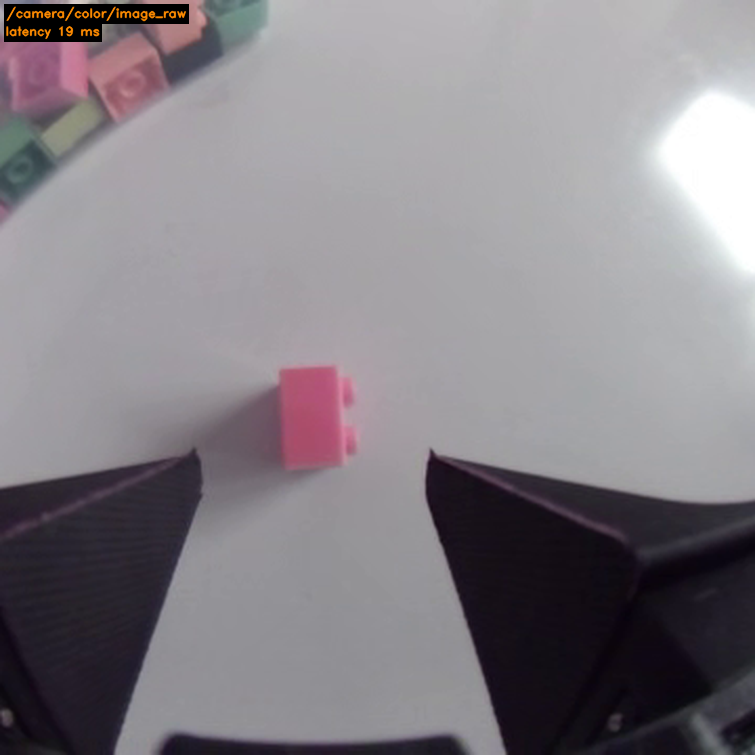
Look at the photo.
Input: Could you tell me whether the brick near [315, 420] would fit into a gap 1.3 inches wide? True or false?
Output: true
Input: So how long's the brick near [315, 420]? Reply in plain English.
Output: I'd put the brick near [315, 420] at 1.3 inches.
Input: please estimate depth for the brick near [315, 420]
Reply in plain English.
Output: It's roughly 5.7 inches from the lens.
